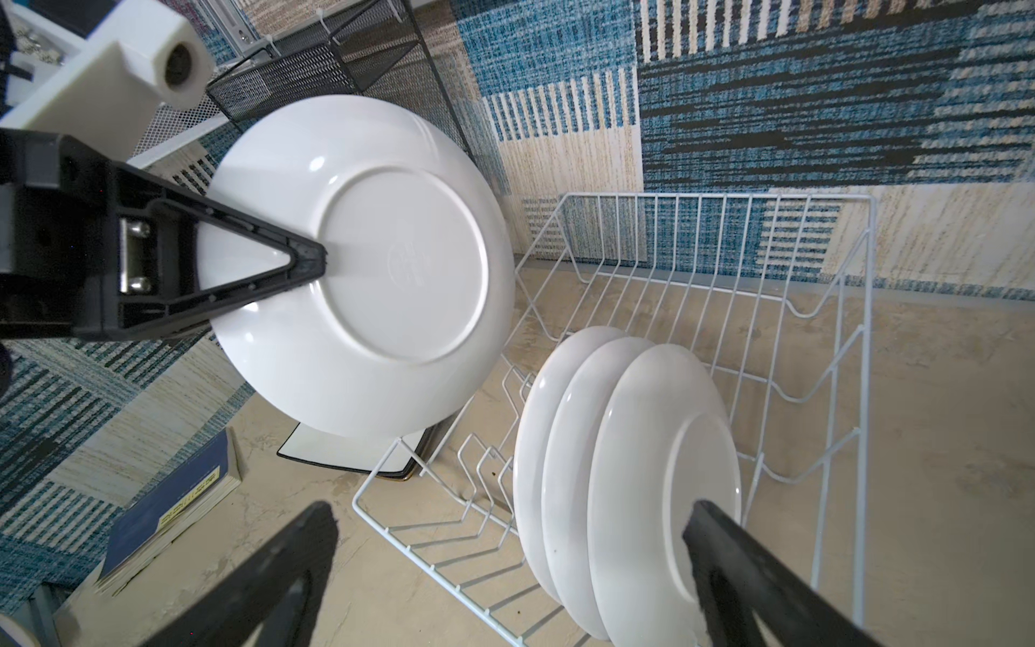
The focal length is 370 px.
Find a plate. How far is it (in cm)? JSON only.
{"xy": [390, 333], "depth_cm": 20.9}
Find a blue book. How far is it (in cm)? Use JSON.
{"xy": [188, 493], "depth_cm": 52.6}
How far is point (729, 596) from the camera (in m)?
0.081
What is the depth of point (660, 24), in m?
0.366
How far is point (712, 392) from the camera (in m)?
0.285
